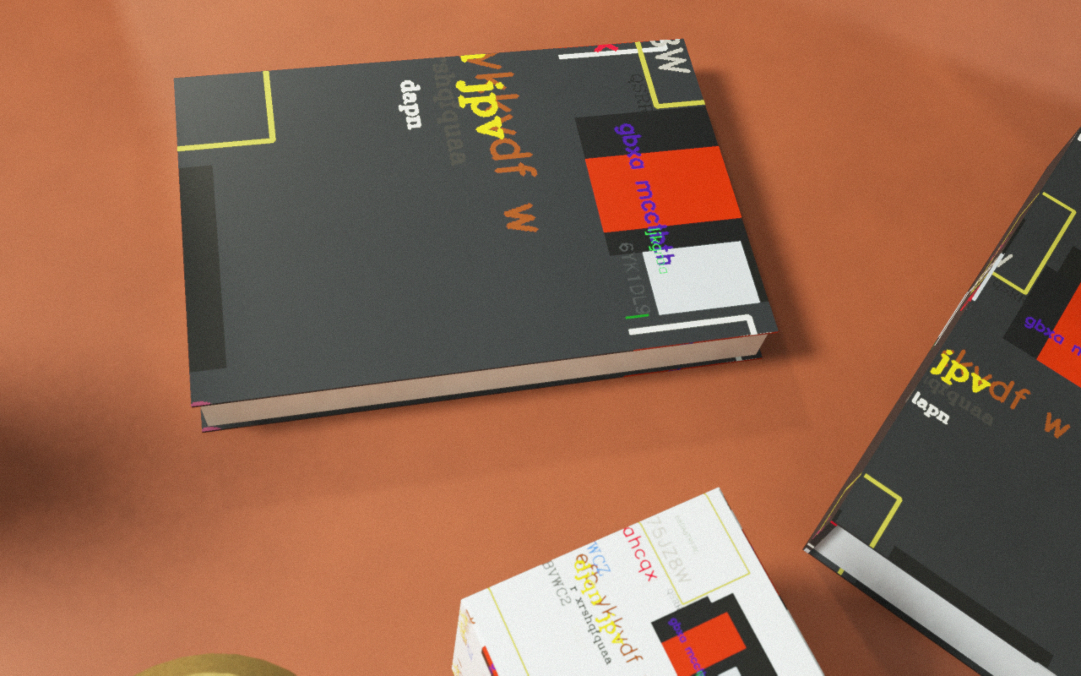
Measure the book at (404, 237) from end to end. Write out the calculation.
Actual size: about 18.2 cm
Endpoints: (183, 255), (739, 211)
Size in pixels = sqrt((739 - 183)^2 + (255 - 211)^2) = 558 px
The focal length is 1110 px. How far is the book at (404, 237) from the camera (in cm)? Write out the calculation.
Distance = focal length * actual size / size in pixels = 1110 * 18.2 / 558 = 36.2 cm
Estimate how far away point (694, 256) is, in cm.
36.8
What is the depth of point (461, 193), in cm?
37.1
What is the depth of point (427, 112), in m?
0.385
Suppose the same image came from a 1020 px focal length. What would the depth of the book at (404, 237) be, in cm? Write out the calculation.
Distance = focal length * actual size / size in pixels = 1020 * 18.2 / 558 = 33.3 cm
